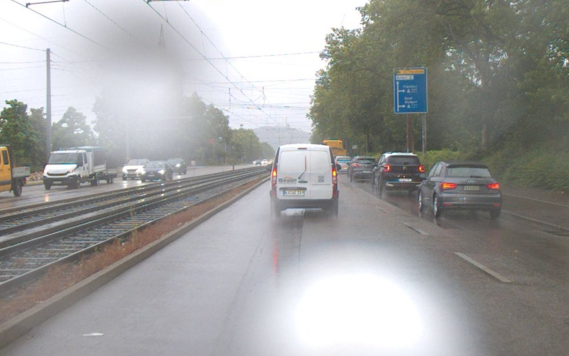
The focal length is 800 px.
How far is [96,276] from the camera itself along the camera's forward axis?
10.7m

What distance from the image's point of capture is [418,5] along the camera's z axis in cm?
3613

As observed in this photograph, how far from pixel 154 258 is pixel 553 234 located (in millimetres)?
8103

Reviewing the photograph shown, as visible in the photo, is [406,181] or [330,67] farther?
[330,67]

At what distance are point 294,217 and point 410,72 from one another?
4542 cm

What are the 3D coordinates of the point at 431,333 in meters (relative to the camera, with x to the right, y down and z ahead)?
(1.33, 1.34, 7.28)

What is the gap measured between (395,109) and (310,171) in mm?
44596

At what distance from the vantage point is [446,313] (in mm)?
8088

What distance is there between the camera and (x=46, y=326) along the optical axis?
24.5 feet

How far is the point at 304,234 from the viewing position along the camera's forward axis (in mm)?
19441

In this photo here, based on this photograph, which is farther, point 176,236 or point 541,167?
point 541,167

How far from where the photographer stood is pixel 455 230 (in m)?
19.5

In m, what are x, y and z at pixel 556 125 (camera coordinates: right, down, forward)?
(12.19, -2.23, 35.52)

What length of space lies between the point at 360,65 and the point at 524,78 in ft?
119

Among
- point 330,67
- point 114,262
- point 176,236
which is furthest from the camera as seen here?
point 330,67

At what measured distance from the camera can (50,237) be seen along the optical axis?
1830 centimetres

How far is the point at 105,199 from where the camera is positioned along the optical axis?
1267 inches

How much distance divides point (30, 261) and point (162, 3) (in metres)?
9.45

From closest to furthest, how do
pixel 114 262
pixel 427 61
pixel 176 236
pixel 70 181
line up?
pixel 114 262 < pixel 176 236 < pixel 70 181 < pixel 427 61

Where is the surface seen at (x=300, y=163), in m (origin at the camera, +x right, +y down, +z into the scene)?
(0.39, -0.34, 19.37)

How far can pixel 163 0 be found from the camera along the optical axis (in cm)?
2158

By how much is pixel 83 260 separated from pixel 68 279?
0.81 m

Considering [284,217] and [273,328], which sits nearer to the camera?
[273,328]
